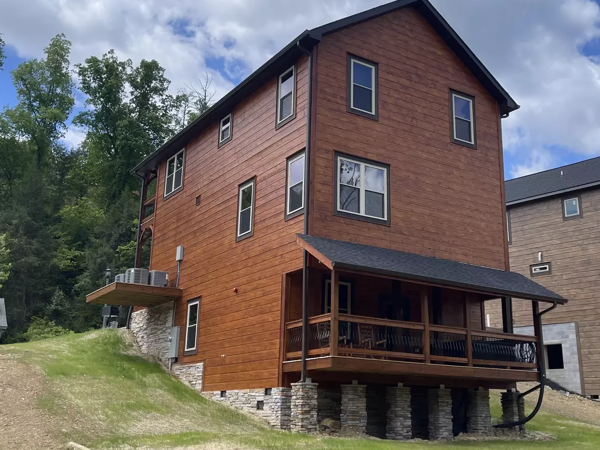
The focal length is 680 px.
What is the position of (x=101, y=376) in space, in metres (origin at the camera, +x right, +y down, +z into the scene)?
(-5.49, 4.17, 19.34)

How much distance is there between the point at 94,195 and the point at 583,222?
38408 millimetres

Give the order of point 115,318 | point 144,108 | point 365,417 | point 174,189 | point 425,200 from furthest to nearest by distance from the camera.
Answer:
point 144,108 → point 115,318 → point 174,189 → point 425,200 → point 365,417

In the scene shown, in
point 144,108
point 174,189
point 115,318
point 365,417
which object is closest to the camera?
point 365,417

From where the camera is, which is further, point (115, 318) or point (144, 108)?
point (144, 108)

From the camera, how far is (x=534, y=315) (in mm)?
18011

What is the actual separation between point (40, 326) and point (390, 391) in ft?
102

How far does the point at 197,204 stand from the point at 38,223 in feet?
93.4

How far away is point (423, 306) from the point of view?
15.6 meters

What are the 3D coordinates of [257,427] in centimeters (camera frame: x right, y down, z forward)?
(-96, 465, 1598)

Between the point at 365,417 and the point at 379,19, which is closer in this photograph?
the point at 365,417

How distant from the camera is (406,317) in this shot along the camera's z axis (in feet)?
60.0

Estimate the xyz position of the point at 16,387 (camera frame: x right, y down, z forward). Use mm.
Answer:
(-6652, 3818, 16542)

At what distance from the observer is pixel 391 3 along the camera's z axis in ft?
63.4

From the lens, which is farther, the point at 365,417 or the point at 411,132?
the point at 411,132

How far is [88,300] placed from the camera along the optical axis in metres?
23.9

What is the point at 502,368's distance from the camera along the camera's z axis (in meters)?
17.2

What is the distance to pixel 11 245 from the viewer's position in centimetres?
4417

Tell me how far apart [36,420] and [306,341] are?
18.9ft

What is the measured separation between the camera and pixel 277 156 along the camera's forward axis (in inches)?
724

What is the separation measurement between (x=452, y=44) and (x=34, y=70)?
44002 mm

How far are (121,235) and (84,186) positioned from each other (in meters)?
13.6

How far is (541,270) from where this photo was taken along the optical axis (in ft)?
98.0
